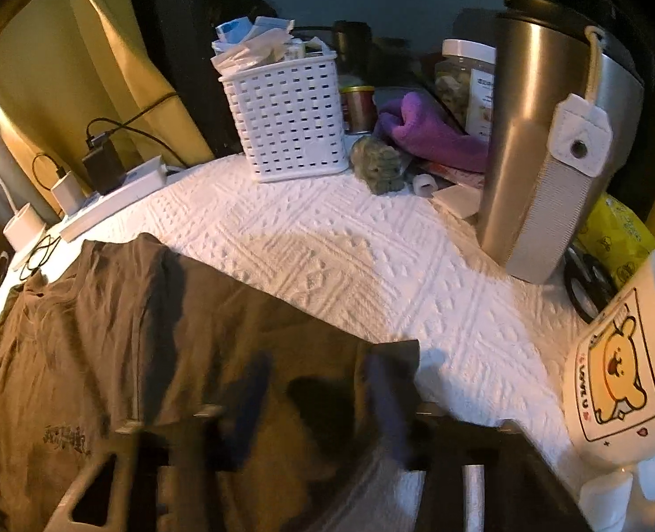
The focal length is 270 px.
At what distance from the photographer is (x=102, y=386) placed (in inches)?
4.75

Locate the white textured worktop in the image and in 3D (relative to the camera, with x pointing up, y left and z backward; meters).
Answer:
(344,261), at (0.003, -0.011, -0.174)

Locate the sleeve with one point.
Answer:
[388, 353]

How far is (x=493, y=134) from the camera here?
12.2 centimetres

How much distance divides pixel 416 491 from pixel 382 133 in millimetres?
276

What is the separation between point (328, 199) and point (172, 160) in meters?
0.25

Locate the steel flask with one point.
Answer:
[543, 141]

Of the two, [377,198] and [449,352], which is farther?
[377,198]

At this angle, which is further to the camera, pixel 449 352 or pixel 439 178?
pixel 439 178

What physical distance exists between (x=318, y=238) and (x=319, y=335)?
7.5 cm

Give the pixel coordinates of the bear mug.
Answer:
[618, 363]

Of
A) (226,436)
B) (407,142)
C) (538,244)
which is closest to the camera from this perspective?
(226,436)

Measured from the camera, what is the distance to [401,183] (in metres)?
0.21

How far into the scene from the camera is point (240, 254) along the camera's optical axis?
191mm

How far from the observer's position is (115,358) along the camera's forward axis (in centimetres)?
12.9

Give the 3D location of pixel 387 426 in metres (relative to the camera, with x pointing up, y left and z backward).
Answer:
(-0.050, -0.019, -0.074)

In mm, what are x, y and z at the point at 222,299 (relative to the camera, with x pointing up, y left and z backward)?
(-20, 65, -160)

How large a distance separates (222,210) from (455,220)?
196 mm

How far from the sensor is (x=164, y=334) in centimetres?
14.1

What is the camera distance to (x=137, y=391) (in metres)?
0.11

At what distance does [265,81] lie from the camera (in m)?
0.18
